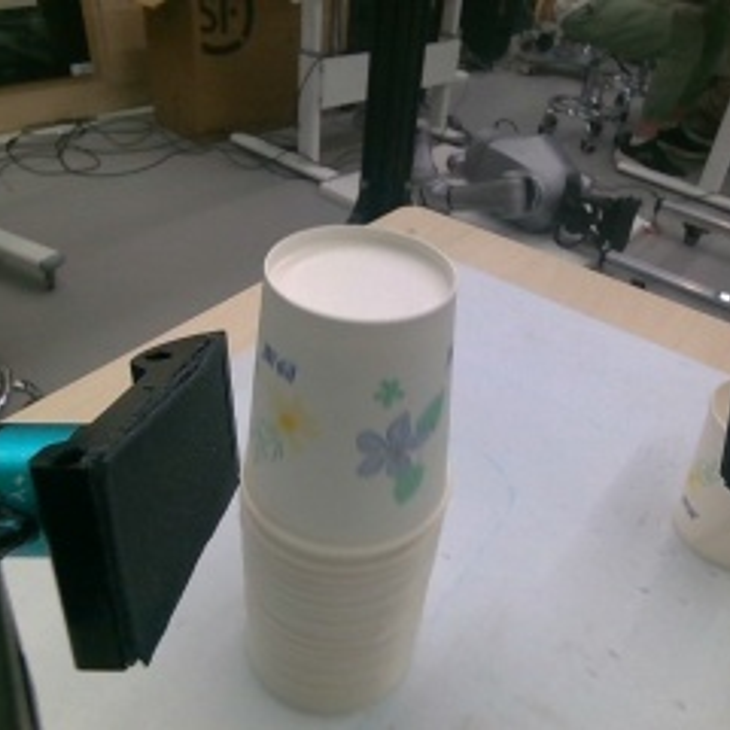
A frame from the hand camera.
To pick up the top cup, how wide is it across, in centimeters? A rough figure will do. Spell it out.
six centimetres

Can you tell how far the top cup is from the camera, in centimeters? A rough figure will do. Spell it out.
eighteen centimetres

